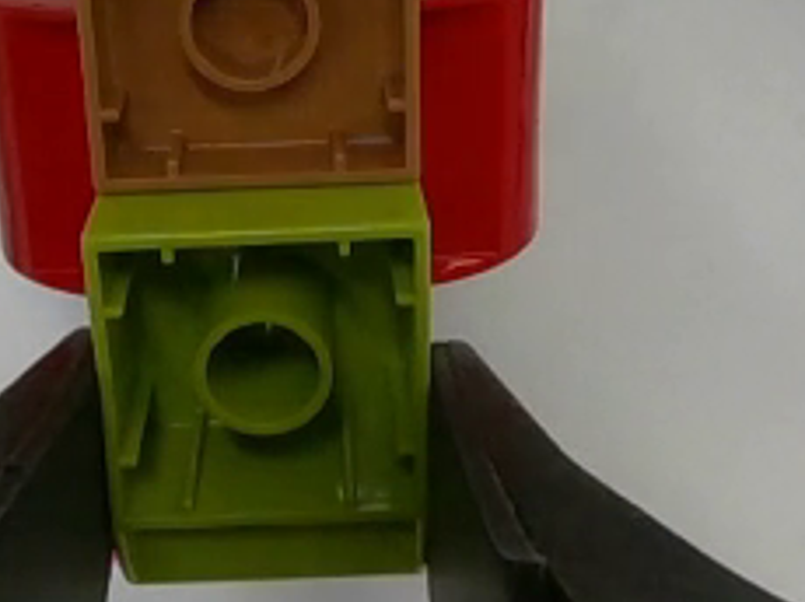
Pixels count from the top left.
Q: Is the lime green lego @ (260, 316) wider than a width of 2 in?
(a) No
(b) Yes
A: (a) No
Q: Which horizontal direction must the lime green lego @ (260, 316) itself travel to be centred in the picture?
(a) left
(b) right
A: (b) right
